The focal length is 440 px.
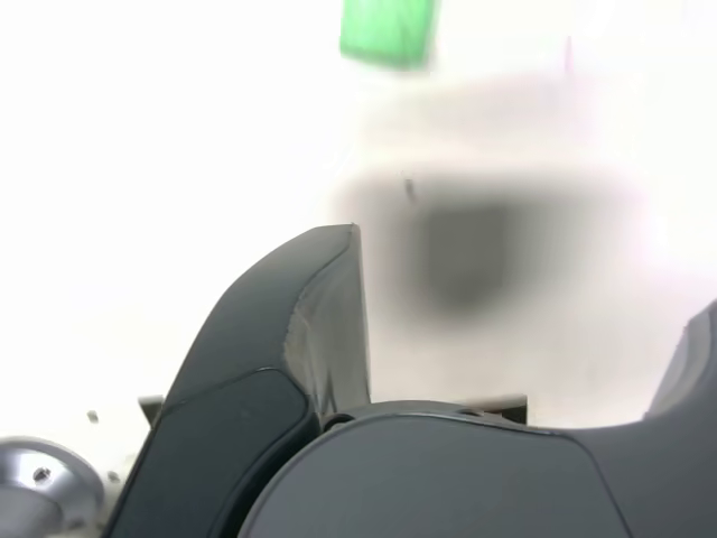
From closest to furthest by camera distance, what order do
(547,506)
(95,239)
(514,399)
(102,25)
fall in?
(547,506), (102,25), (95,239), (514,399)

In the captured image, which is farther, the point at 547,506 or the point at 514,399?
the point at 514,399

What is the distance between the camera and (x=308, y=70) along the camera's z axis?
0.748ft

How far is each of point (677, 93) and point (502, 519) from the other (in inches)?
10.68

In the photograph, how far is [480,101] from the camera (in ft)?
0.771

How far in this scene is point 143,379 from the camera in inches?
12.52

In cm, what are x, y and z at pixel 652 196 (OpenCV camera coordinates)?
(17.7, -4.3, 25.8)

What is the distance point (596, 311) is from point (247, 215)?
0.238 m

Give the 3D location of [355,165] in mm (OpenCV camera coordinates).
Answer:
(0, -60, 250)

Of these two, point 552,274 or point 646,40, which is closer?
point 646,40

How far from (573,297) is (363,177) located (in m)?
0.161

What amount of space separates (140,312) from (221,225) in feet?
0.289

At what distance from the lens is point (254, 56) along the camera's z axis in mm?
225

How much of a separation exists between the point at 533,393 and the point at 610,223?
135 mm

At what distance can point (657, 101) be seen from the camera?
0.235 metres

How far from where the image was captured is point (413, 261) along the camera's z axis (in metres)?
0.277

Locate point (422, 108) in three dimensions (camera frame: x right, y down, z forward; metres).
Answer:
(0.037, -0.087, 0.236)

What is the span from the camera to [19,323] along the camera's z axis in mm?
297

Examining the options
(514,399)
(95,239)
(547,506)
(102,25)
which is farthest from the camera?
(514,399)

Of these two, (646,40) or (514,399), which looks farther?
(514,399)

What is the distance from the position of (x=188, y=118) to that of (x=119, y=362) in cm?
18.4

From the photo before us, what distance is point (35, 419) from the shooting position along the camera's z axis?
335 millimetres

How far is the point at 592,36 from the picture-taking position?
0.724ft
